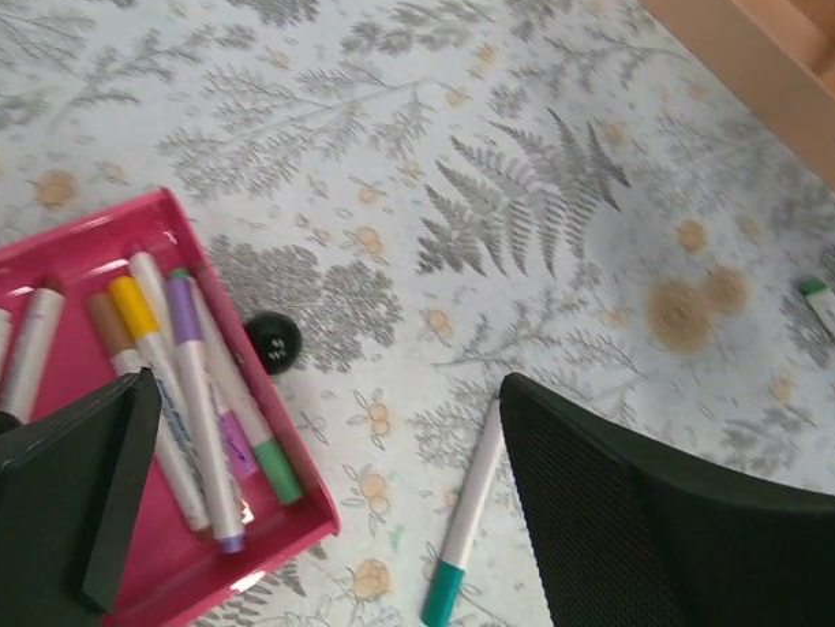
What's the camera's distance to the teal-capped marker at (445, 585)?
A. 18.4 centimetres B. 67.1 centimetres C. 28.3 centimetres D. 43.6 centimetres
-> C
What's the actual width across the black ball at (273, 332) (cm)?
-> 2.2 centimetres
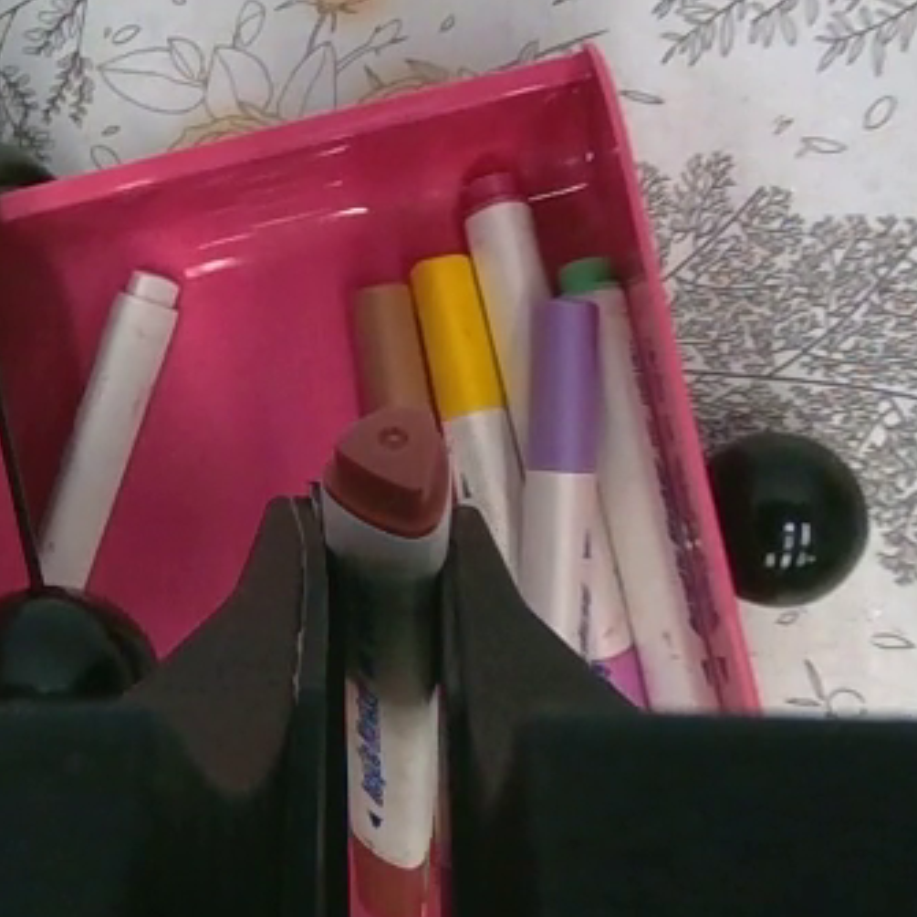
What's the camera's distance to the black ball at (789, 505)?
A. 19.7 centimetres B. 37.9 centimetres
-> A
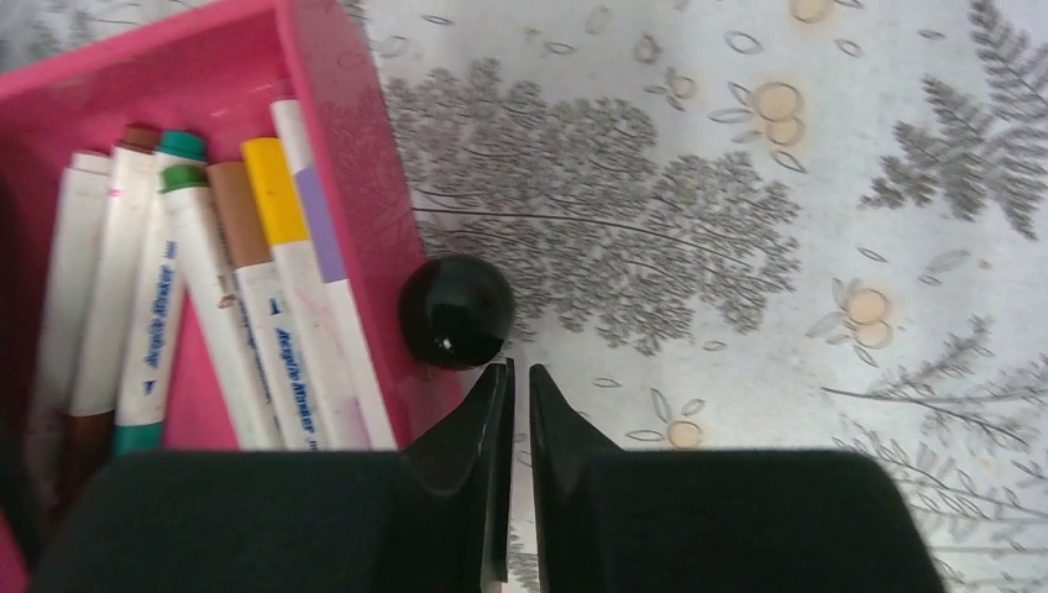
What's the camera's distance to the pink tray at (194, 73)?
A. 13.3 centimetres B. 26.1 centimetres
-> A
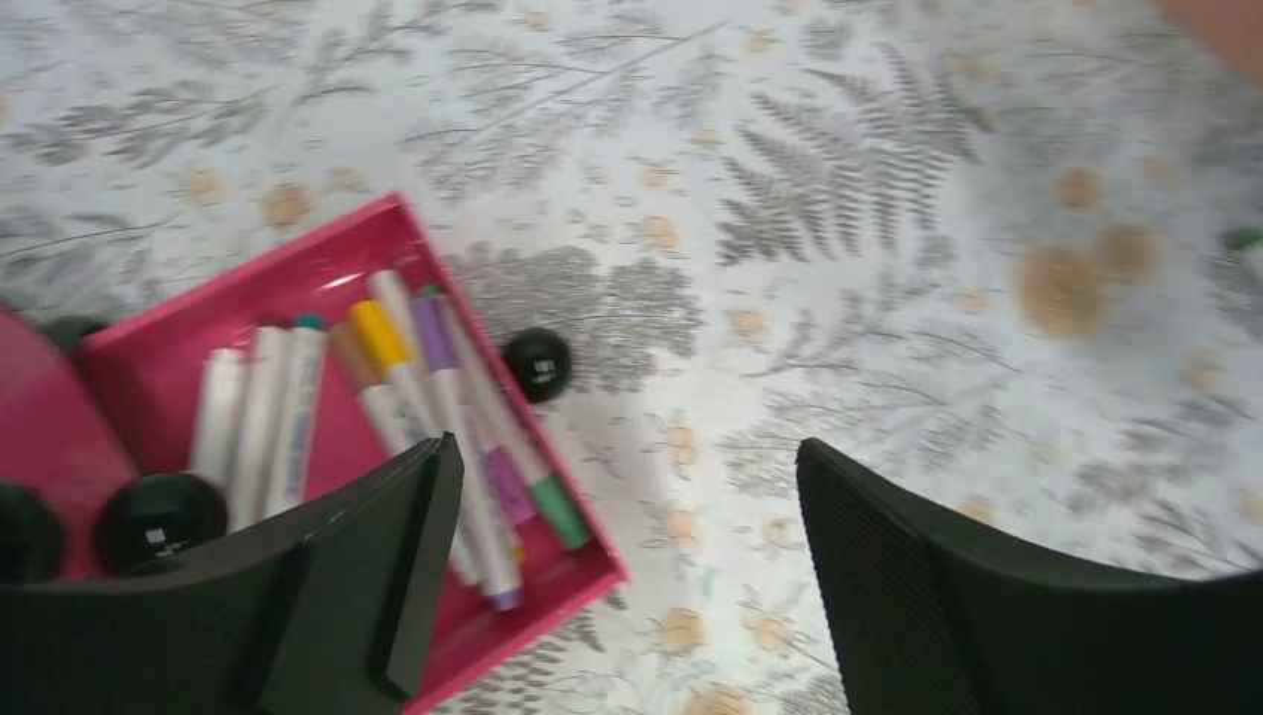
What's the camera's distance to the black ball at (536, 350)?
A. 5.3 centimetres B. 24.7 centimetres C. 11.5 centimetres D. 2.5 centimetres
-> B
